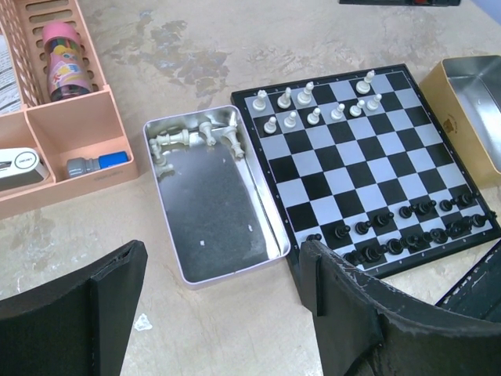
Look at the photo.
Are my fingertips within 5 in of the white stapler near (12, 168)?
=> no
The pink cap near (58, 29) — left of the gripper or not?
=> yes
How far past the fingertips, in the pointing direction, is the board near (372, 164)? In inches, please. Tell me briefly.
=> 9 in forward.
